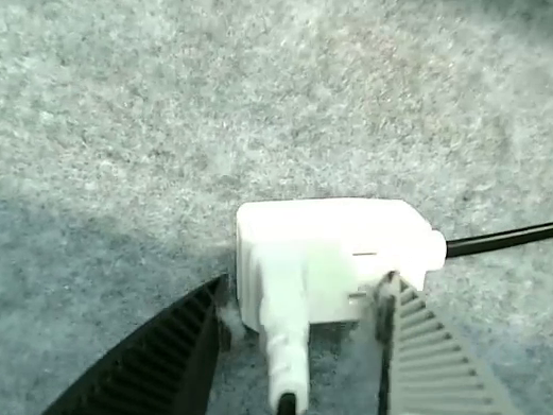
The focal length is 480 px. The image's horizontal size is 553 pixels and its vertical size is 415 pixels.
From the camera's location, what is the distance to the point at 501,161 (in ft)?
0.427

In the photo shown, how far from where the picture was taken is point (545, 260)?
140 mm

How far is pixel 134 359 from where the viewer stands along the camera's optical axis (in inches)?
3.79

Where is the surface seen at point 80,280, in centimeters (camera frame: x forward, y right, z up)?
(12.8, -5.3, -2.0)

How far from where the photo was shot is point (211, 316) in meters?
0.118

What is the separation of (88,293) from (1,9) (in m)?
0.072

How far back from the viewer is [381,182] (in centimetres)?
12.8

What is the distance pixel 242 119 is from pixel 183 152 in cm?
1.7

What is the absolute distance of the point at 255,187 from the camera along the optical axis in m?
0.125

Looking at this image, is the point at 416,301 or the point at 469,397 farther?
the point at 416,301

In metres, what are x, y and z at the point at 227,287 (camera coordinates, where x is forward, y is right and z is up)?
(0.130, -0.013, -0.022)

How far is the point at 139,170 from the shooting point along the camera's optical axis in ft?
0.396

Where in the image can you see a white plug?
(326,255)

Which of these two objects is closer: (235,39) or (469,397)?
(469,397)

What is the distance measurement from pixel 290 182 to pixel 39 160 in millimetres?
63

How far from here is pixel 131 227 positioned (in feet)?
0.409

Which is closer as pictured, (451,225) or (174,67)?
(174,67)

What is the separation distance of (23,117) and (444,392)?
0.110 metres
